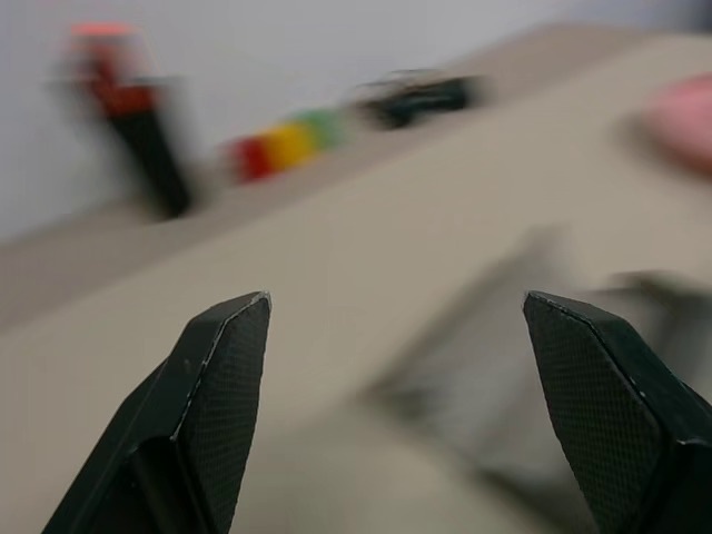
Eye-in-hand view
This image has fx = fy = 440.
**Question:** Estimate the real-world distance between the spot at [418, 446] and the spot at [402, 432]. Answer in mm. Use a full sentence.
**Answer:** The segment joining the spot at [418, 446] and the spot at [402, 432] has a length of 11 mm.

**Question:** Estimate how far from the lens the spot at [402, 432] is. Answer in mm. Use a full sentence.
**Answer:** The spot at [402, 432] lies at roughly 228 mm from the camera.

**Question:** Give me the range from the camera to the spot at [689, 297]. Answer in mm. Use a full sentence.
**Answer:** Along the camera's viewing axis, the spot at [689, 297] is 256 mm out.

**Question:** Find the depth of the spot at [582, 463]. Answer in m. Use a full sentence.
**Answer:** The spot at [582, 463] has a depth from the camera of 0.077 m.

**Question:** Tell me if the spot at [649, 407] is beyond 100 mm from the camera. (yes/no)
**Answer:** No.

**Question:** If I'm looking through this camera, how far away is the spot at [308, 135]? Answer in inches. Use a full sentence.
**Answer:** The z-distance from the camera to the spot at [308, 135] is 20.7 in.

